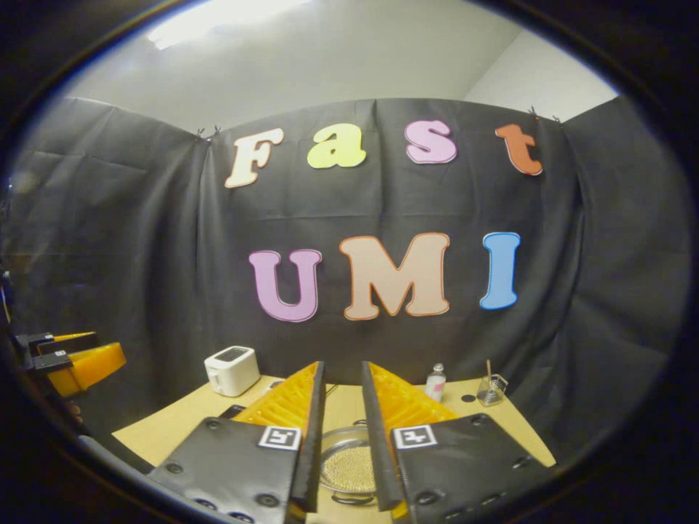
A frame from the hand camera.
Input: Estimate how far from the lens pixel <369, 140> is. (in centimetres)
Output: 80.6
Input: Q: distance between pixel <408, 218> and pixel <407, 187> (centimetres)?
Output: 13.3
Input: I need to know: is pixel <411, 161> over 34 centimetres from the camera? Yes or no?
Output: Yes
